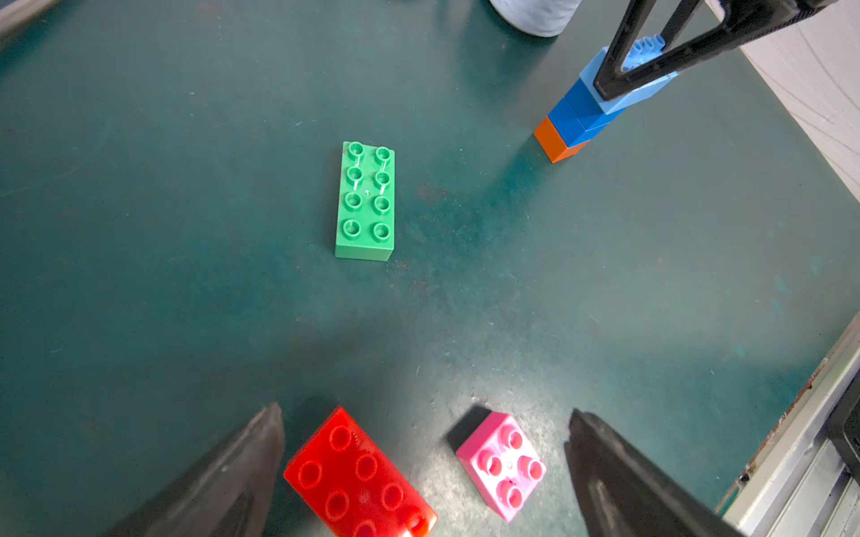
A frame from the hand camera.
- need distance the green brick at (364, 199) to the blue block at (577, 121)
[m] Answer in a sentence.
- A string stretched from the green brick at (364, 199) to the blue block at (577, 121) would measure 0.17 m.
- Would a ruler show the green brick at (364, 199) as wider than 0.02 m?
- Yes.
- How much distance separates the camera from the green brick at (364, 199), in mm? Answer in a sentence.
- Relative to the camera, the green brick at (364, 199) sits at a depth of 172 mm.
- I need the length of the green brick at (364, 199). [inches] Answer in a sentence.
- The actual length of the green brick at (364, 199) is close to 3 in.
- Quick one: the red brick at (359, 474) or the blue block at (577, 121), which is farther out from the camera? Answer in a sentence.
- Comparing the blue block at (577, 121) with the red brick at (359, 474), the object at greater depth is the blue block.
